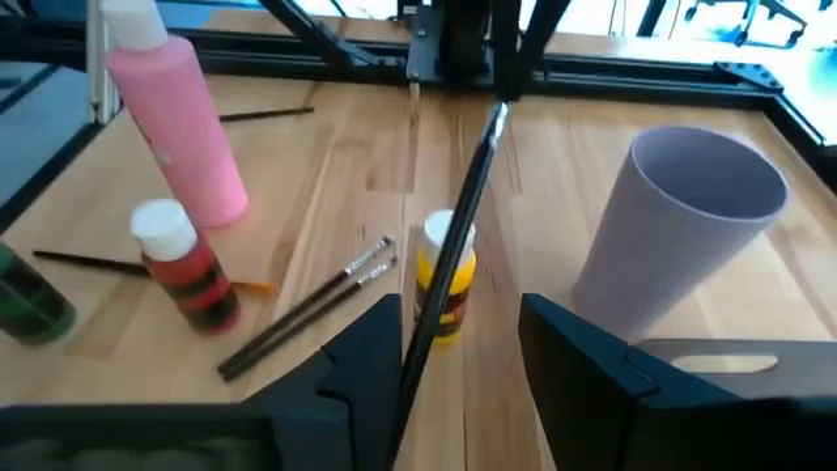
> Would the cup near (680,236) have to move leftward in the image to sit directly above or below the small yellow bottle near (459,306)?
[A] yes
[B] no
[A]
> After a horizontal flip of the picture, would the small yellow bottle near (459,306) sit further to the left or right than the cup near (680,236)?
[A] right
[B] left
[A]
